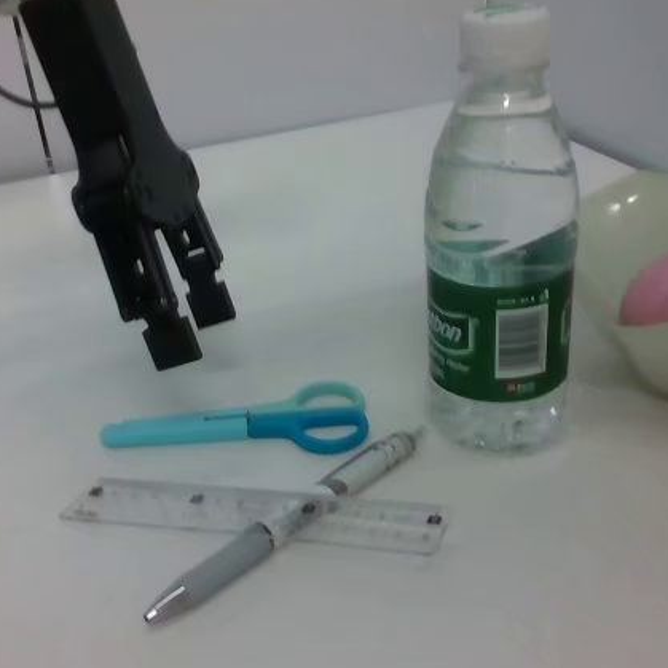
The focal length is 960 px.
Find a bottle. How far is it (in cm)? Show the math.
Pixel: (501, 235)
Edges: (501, 7), (501, 451)
Span in pixels = 451 − 7 = 444 px
Real span ≈ 18.0 cm
Distance = focal length × real span ÷ span in pixels = 960 × 18.0 ÷ 444 = 38.9 cm
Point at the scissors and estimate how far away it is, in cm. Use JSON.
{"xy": [249, 426], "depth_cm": 44.5}
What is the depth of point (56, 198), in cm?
76.3
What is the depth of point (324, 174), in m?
0.760
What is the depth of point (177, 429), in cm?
44.6
